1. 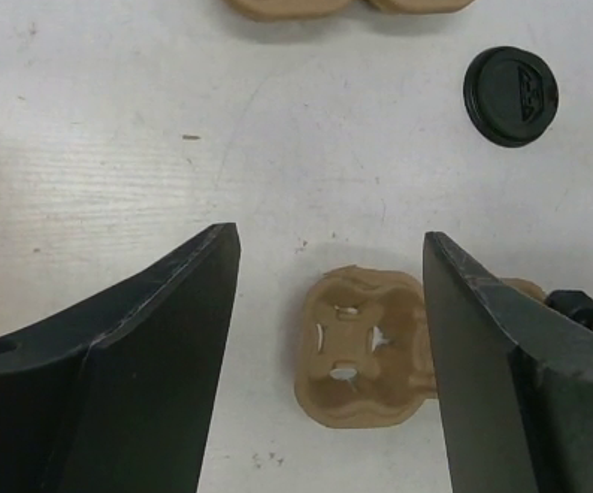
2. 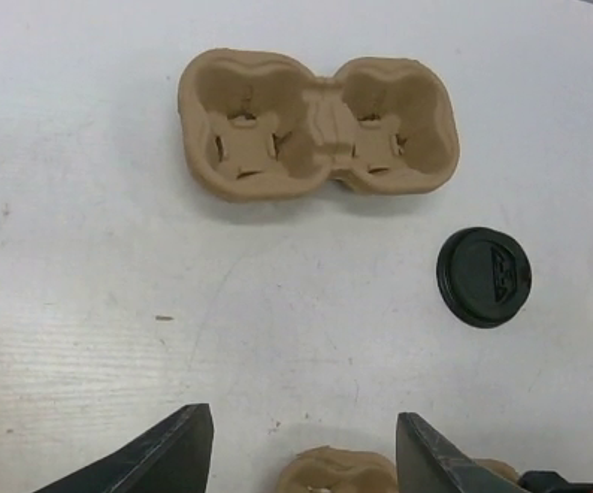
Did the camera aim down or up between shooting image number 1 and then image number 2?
Up

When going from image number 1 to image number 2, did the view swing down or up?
Up

